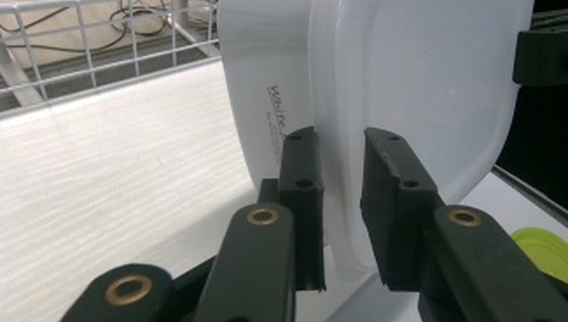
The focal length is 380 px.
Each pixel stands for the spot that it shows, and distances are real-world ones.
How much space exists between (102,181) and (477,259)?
1.416ft

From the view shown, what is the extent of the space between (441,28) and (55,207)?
0.39 metres

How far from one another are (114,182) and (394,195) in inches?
15.95

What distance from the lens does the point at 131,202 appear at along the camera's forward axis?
41.3cm

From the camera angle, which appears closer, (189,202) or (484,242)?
(484,242)

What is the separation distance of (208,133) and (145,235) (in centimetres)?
16.9

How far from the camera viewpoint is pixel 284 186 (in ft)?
0.27

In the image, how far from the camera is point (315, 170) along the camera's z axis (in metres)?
0.09

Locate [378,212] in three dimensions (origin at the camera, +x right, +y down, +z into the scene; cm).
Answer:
(2.3, 1.2, 9.0)

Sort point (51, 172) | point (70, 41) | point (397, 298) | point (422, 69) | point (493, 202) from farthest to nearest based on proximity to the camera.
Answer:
point (70, 41), point (493, 202), point (51, 172), point (397, 298), point (422, 69)

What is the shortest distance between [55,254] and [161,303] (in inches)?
14.29

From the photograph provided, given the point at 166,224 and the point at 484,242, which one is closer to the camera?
the point at 484,242

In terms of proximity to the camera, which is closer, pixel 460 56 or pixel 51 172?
pixel 460 56

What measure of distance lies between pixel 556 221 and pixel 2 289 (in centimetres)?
64.5

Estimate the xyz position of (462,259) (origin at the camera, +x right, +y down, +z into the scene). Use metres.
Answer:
(0.029, 0.016, 0.059)

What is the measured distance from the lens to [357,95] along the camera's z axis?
0.12m

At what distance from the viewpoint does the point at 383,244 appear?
84 millimetres

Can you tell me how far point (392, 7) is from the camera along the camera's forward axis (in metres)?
0.12

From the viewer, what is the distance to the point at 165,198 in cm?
42.3

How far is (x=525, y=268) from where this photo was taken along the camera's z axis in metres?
0.06

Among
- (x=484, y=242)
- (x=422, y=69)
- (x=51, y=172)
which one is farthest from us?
(x=51, y=172)

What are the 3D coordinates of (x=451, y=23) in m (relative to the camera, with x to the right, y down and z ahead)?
(0.071, -0.058, 0.155)

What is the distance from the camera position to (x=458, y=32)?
0.16 m
